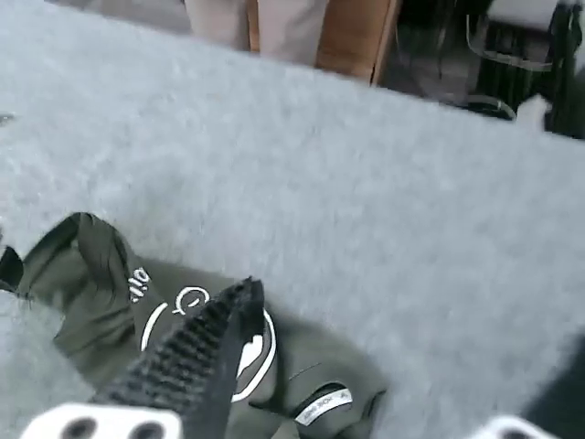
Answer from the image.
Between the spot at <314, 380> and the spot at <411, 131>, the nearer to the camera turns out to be the spot at <314, 380>.
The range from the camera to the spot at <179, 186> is 421 mm.
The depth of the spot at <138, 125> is 455 mm.
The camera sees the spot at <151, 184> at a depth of 422 mm.
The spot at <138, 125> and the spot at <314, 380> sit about 321 mm from each other.
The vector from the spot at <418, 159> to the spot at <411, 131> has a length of 36 mm.
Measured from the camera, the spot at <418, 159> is 400 mm away.
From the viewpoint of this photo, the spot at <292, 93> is 459 mm away.
